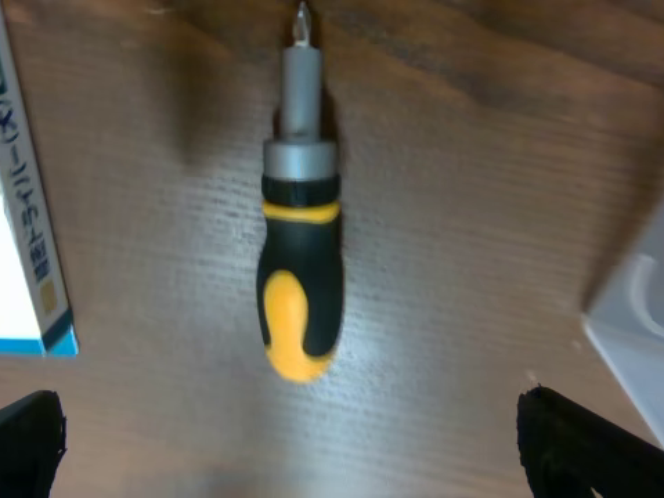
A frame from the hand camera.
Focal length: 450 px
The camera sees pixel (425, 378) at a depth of 0.193 m.
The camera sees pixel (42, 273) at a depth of 0.153 m.
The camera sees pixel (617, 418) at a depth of 0.205 m.
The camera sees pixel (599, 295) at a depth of 0.173 m.
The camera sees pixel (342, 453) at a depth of 0.213 m.
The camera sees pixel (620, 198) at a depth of 0.158 m.
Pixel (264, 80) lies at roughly 0.138 m from the camera.
